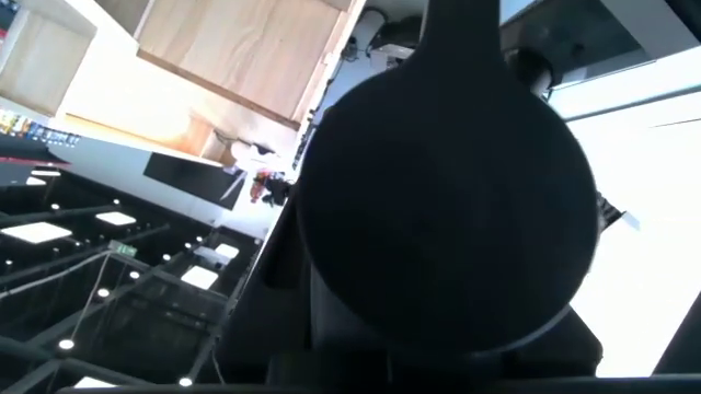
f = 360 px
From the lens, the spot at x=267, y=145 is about 125.4 centimetres away.
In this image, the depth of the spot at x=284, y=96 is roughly 71.2 centimetres.
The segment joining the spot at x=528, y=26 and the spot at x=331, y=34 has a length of 37.9 centimetres.
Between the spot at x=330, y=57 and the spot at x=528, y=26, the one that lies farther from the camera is the spot at x=330, y=57.
